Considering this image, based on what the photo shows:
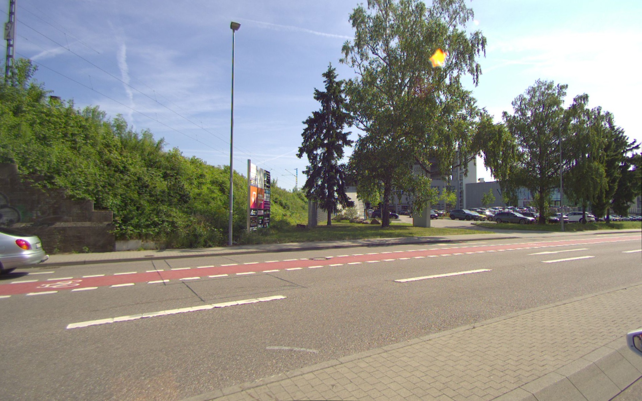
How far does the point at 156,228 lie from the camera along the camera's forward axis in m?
14.5

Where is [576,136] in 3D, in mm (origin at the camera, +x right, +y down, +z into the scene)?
(24631, -6179, 32027)

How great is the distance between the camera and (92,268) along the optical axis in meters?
9.70

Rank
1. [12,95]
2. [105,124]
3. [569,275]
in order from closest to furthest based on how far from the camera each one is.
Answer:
[569,275]
[12,95]
[105,124]

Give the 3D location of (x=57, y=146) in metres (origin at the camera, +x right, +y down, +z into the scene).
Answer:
(-11.66, -2.39, 14.40)

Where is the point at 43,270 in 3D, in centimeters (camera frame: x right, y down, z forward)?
(-815, 188, 959)

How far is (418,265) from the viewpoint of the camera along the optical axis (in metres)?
9.42

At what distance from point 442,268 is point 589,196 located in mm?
40024

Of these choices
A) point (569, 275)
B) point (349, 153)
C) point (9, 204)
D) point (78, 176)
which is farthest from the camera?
point (349, 153)

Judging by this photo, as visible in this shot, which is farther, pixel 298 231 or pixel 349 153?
pixel 349 153

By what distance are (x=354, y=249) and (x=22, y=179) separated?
41.8 feet

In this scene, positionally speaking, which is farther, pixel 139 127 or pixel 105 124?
pixel 139 127

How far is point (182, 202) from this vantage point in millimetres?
19725

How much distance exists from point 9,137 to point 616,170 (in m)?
57.9

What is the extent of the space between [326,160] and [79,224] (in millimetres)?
18476

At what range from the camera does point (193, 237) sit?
14.8m

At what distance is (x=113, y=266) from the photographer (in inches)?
396

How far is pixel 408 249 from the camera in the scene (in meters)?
14.0

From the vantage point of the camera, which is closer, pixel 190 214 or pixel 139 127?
pixel 190 214

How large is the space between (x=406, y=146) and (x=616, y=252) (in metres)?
13.4

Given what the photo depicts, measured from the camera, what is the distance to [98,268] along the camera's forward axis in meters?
9.78

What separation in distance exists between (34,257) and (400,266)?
9.72m

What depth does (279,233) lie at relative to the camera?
1953 cm
